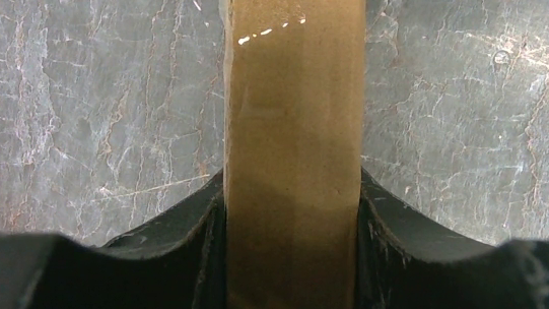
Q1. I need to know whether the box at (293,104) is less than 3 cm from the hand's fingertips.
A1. No

